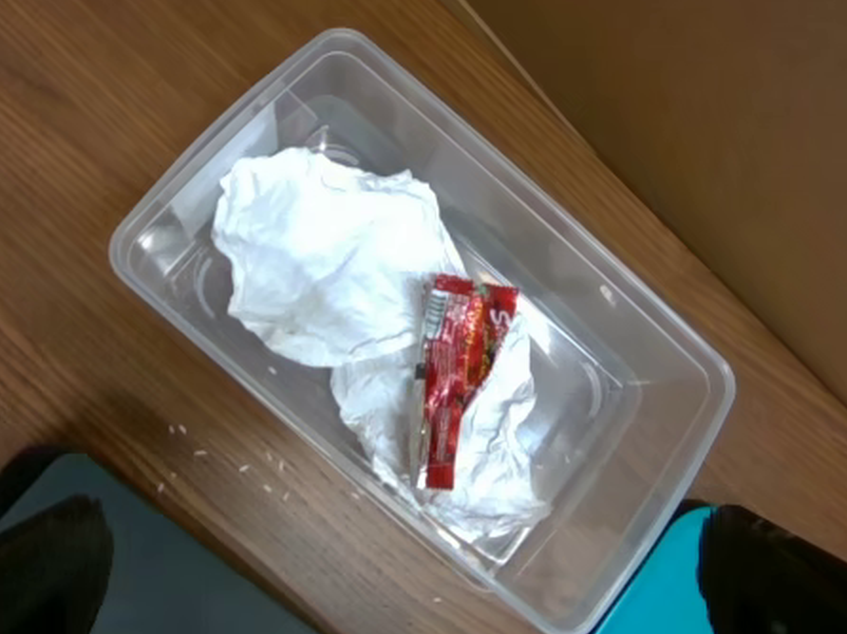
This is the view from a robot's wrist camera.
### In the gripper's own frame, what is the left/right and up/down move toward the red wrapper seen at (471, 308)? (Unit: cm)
Move the gripper 4.1 cm right and 10.4 cm down.

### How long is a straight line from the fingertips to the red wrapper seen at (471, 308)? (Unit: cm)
Distance is 31.3 cm.

